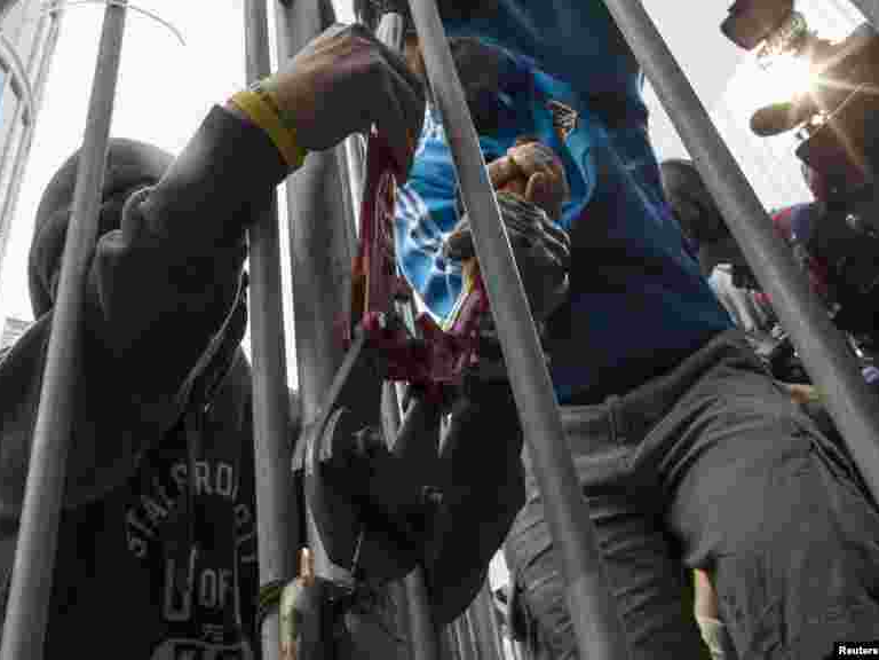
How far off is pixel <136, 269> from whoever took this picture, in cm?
About 127.1 cm
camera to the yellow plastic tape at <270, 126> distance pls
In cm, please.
About 111.3 cm
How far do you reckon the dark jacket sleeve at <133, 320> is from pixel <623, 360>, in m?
About 0.613 m
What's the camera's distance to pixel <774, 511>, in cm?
About 139.1 cm
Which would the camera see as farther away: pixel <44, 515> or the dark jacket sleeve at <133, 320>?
The dark jacket sleeve at <133, 320>
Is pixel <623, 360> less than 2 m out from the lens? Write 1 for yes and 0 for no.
1
